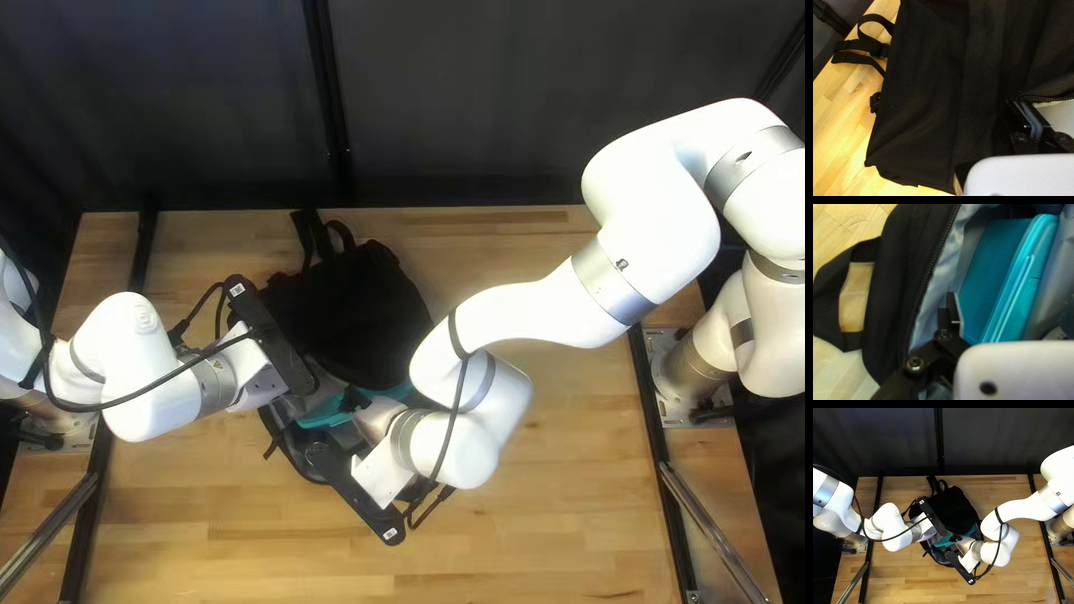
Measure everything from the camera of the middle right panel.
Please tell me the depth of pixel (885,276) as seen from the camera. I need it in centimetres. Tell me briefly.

The camera is separated from pixel (885,276) by 19.4 centimetres.

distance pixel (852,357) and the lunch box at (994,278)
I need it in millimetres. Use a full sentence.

In the real scene, pixel (852,357) and the lunch box at (994,278) are separated by 184 millimetres, point to point.

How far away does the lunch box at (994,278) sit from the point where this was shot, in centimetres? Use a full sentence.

Measured from the camera, the lunch box at (994,278) is 21.7 centimetres away.

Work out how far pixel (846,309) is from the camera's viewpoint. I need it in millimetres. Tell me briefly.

The distance from the camera to pixel (846,309) is 195 millimetres.

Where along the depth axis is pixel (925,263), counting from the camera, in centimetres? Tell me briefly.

Measured from the camera, pixel (925,263) is 13.7 centimetres away.

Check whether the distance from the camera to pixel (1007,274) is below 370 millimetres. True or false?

True.

